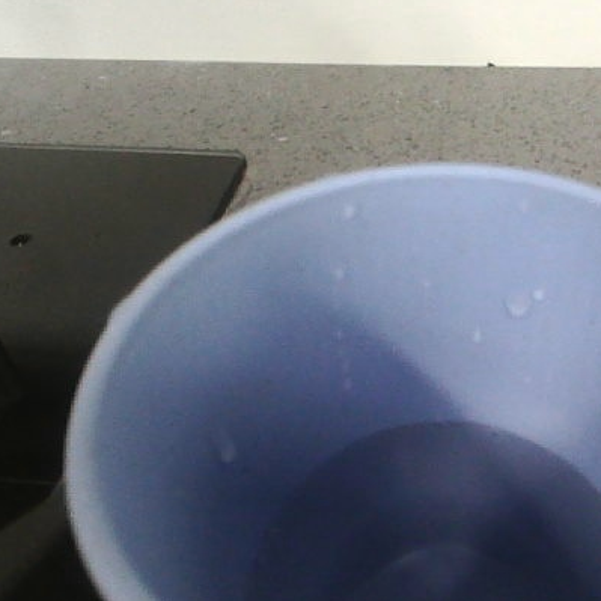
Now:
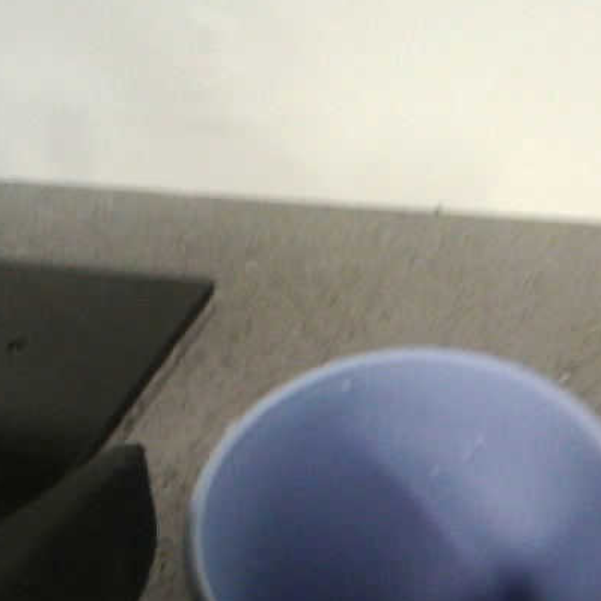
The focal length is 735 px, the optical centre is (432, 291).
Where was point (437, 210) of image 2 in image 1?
[490, 62]
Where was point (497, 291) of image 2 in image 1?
[583, 150]
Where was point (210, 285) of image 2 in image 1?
[240, 161]
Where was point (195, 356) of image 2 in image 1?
hidden
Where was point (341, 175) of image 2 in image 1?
[374, 28]
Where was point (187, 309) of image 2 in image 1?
[219, 189]
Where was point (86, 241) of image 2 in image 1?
[82, 120]
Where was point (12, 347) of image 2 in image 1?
[14, 243]
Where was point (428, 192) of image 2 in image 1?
[478, 43]
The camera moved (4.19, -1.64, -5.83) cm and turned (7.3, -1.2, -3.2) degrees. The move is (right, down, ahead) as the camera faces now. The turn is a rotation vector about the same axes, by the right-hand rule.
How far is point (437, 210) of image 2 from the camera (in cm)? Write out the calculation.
Same point in image 1: (490, 62)
Lens distortion: small
With the camera's turn undone = (490, 62) rotated by (-7.3, 1.2, 3.2) degrees = (513, 165)
Parallax in x = 513 − 437 = 76 px
Pixels from centre = 513 − 432 = 81 px
Depth = (focal length × move right − pixels from centre × move ahead) / parallax = (735 × 4.19 − 81 × (-5.83)) / 76 = (3079.65 − (-472.23)) / 76 = 3551.88 / 76 = 46.7 cm
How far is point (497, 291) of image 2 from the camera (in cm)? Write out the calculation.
Same point in image 1: (583, 150)
Lens distortion: small
With the camera's turn undone = (583, 150) rotated by (-7.3, 1.2, 3.2) degrees = (602, 254)
Parallax in x = 602 − 497 = 105 px
Pixels from centre = 602 − 432 = 170 px
Depth = (focal length × move right − pixels from centre × move ahead) / parallax = (735 × 4.19 − 170 × (-5.83)) / 105 = (3079.65 − (-991.1)) / 105 = 4070.75 / 105 = 38.8 cm
